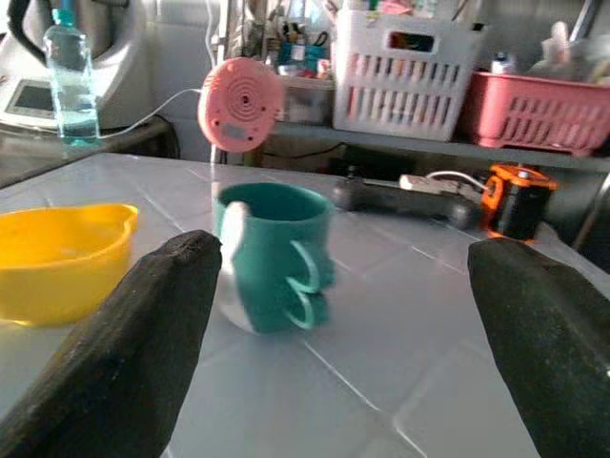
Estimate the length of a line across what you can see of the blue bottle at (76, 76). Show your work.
True size: about 6.8 cm
Edge pixels: (51, 80), (91, 74)
Size in the image = sqrt((91 - 51)^2 + (80 - 74)^2) = 40 px
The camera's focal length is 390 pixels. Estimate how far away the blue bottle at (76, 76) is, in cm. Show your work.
Distance from the camera = focal length * true size / size in the image = 390 * 6.8 / 40 = 66.3 cm
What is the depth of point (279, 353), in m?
0.26
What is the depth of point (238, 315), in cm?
26.8
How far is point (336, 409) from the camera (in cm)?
22.7
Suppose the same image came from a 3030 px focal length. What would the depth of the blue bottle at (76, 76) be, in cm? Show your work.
Distance from the camera = focal length * true size / size in the image = 3030 * 6.8 / 40 = 515.1 cm
